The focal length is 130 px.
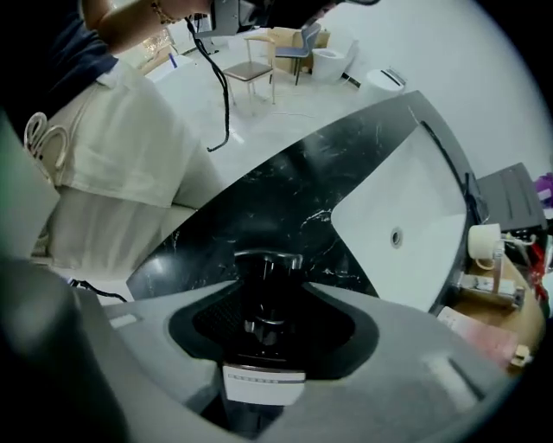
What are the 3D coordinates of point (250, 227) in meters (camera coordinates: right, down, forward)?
(-0.025, 0.008, 0.132)

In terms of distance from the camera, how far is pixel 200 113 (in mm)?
1063

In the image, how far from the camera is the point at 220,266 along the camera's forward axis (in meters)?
0.126

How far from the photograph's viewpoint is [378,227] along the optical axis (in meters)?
0.135

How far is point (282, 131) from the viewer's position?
1.101 meters

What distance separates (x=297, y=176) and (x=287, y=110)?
1504mm

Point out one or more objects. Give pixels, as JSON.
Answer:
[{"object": "dark pump bottle", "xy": [263, 325]}]

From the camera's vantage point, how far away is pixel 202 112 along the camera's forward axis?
1067 millimetres

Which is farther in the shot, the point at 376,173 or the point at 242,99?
the point at 242,99

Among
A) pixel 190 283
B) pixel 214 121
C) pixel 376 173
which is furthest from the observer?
pixel 214 121

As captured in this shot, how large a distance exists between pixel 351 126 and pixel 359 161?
0.063 m

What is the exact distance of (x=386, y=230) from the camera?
0.441ft

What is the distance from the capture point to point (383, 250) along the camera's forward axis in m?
0.131

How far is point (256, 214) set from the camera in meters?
0.134

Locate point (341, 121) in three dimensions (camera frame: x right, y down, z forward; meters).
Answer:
(0.100, -0.146, 0.156)

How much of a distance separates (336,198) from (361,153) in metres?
0.084

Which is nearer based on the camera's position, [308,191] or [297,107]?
[308,191]

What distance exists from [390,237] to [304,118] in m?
1.466
